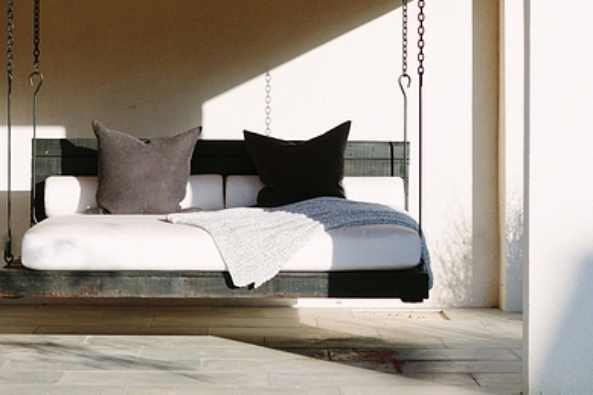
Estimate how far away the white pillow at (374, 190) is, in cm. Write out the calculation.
Opposite edges: (344, 192), (405, 193)
Real size ≈ 32.4 cm
Size in pixels = √((405 − 344)² + (193 − 192)²) = 61 px
Focal length ≈ 1360 px
Depth = focal length × real size / size in pixels = 1360 × 32.4 / 61 = 722.4 cm
